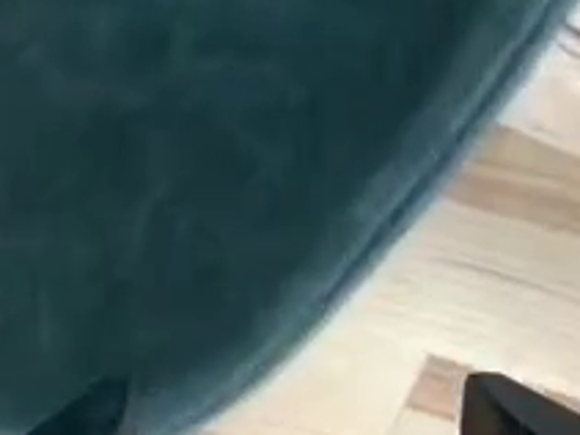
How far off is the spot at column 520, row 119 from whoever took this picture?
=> roughly 16.1 cm
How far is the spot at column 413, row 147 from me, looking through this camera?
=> roughly 15.5 cm
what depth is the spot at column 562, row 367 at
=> roughly 17.9 cm
